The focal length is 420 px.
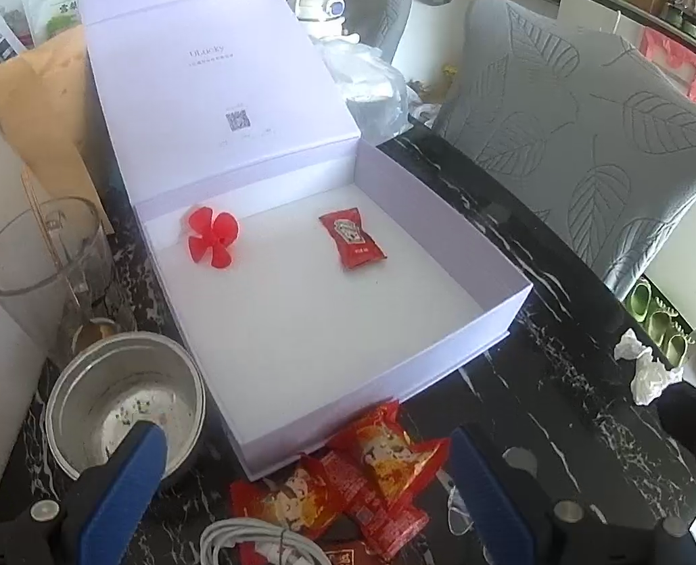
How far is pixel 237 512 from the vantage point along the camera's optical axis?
204 millimetres

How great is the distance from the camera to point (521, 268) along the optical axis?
369 mm

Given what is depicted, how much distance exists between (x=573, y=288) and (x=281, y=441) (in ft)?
1.009

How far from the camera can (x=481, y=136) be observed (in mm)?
587

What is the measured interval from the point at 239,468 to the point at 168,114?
29.2cm

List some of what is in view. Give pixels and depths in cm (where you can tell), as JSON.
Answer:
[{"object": "open white box", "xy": [493, 306]}, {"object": "snack packets", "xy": [378, 482], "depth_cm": 20.5}, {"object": "black marble table", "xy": [561, 360], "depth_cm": 30.3}, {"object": "red flower", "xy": [212, 238], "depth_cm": 32.4}, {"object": "steel bowl", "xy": [121, 407], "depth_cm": 23.9}]

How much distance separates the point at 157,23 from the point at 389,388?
1.309 ft

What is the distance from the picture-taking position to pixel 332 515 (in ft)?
0.621

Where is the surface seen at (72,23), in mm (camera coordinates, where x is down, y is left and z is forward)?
(-411, 406, 440)

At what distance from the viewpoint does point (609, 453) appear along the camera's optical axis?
24.9 centimetres

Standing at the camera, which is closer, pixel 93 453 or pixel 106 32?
pixel 93 453

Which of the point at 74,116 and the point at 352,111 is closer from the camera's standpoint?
the point at 74,116

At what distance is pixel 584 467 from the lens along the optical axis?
24.2cm

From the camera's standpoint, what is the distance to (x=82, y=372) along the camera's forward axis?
0.209 metres

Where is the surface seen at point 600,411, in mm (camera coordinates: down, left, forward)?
(97, -202, 272)

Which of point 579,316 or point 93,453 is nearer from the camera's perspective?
point 93,453

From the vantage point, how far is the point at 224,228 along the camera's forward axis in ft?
1.050

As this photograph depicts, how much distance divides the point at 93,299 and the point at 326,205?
0.240 metres
